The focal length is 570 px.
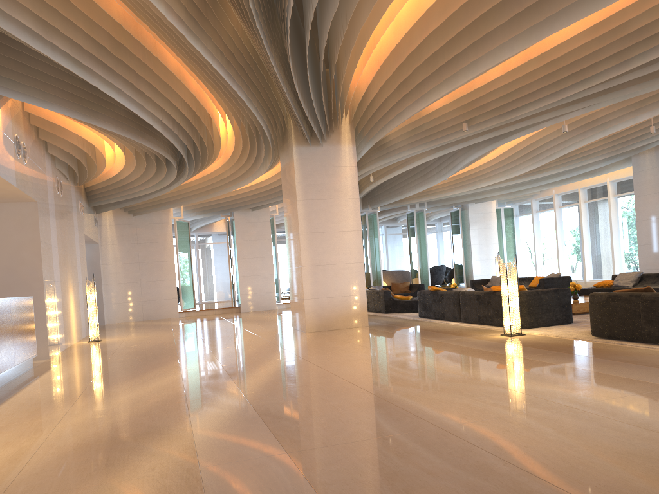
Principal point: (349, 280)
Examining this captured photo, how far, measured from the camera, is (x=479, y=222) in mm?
22806

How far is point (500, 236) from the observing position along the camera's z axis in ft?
77.6

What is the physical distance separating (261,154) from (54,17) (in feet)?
22.0

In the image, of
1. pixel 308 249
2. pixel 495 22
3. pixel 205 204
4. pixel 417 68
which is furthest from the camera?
pixel 205 204

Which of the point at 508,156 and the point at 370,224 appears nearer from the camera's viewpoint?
the point at 508,156

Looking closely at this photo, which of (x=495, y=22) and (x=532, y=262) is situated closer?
(x=495, y=22)

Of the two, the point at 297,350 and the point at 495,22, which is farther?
the point at 297,350

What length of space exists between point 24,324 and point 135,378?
2.46 meters

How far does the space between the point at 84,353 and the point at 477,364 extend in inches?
281

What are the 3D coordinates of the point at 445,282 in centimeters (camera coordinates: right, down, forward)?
(472, 10, 2812)

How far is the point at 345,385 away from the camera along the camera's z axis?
17.4 ft

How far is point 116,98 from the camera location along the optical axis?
291 inches

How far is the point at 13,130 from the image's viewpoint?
322 inches

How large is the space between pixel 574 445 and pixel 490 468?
0.59 meters

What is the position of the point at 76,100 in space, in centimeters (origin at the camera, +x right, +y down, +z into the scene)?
(-377, -248, 788)

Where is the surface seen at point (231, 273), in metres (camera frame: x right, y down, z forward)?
(-4.25, -0.23, 20.58)

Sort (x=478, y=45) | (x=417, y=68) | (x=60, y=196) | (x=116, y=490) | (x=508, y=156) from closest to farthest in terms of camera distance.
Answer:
1. (x=116, y=490)
2. (x=478, y=45)
3. (x=417, y=68)
4. (x=60, y=196)
5. (x=508, y=156)

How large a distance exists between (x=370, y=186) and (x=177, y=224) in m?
7.23

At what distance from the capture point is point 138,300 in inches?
752

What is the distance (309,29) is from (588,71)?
4389mm

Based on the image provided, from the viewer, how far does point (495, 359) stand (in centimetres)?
614

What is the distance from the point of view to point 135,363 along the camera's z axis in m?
8.00

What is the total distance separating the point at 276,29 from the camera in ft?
21.6
